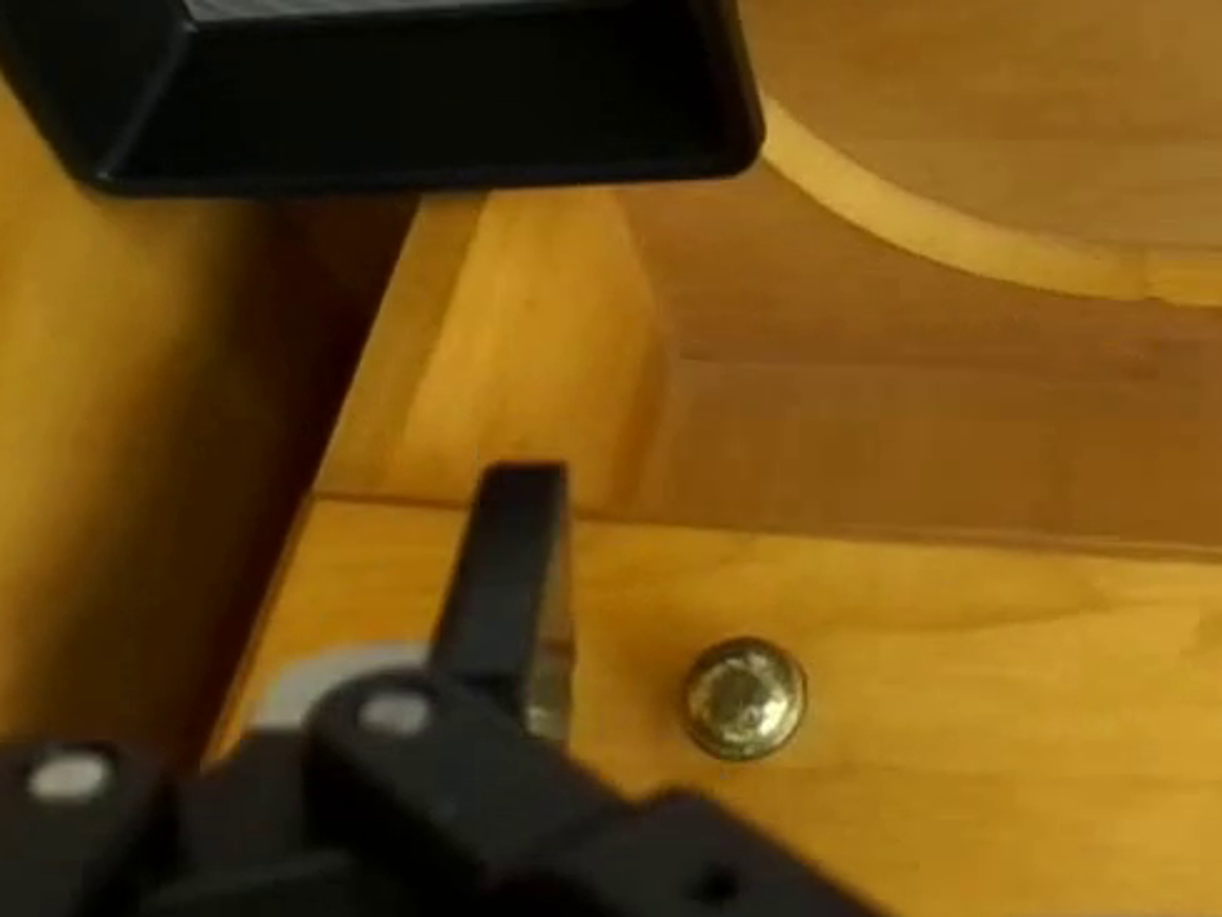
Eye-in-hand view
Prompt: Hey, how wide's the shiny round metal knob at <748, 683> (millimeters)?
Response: 21

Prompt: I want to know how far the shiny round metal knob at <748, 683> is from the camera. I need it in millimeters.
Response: 306

